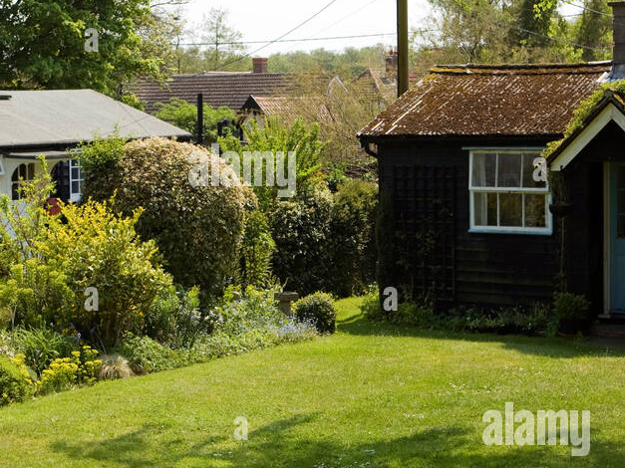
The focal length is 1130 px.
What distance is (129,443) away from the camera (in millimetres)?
12177

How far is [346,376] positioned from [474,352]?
9.89 ft

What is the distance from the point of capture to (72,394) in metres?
15.0

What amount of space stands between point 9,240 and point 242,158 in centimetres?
796

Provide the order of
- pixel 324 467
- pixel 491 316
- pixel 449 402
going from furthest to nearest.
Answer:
pixel 491 316 → pixel 449 402 → pixel 324 467

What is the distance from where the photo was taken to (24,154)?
80.7ft

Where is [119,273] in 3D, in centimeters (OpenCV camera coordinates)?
(-302, 61, 1743)

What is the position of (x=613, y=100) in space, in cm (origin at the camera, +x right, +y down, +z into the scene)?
(505, -226, 1927)

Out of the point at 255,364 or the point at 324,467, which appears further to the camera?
the point at 255,364

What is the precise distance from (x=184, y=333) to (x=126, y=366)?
219 cm

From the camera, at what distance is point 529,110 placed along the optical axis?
846 inches

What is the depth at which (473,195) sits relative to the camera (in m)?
21.8

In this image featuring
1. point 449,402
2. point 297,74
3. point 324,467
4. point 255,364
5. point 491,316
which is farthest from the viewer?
point 297,74

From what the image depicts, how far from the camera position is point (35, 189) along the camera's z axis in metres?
19.2

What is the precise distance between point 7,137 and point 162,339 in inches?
330

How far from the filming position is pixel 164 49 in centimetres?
5251

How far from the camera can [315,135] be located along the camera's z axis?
26.6 metres

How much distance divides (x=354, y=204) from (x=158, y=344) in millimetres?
8418

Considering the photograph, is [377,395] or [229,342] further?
[229,342]

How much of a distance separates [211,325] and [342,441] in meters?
7.46

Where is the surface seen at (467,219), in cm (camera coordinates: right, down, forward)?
(295, -28, 2185)

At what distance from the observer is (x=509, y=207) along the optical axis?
2153cm

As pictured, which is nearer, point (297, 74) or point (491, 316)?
point (491, 316)
